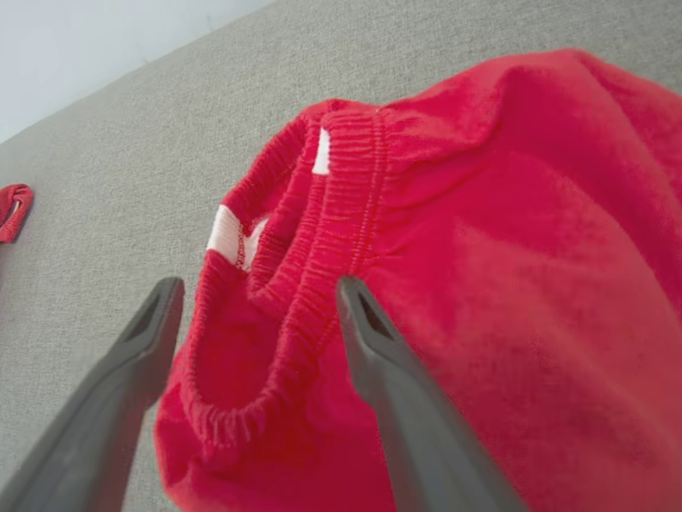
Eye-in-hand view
Say the depth of the point at (85, 49). (Unit: inches) Tell me briefly.

Depth: 16.2 in.

Estimate the camera's range to the point at (383, 259). (Unit: inches) Tell me briefly.

About 5.4 in.

Along the viewing direction, how far away is the point at (93, 443), in inches? Answer in a sentence.

I'd say 2.3 in.

Could you check if the point at (488, 159) is closer to the camera than 8 in?

yep

Can you estimate how far the point at (223, 183) is from the point at (383, 259), in inches? Tell me briefly.

Somewhere around 4.8 in.

closer to camera: the point at (223, 183) or the point at (371, 223)? Tell me briefly.

The point at (371, 223), it seems.

I need to know: is the point at (142, 154) over 5 in from the camera?

yep

What's the 3D distance the point at (93, 443) to the point at (488, 159), in inches? Tell me briefly.

Just about 5.3 in.

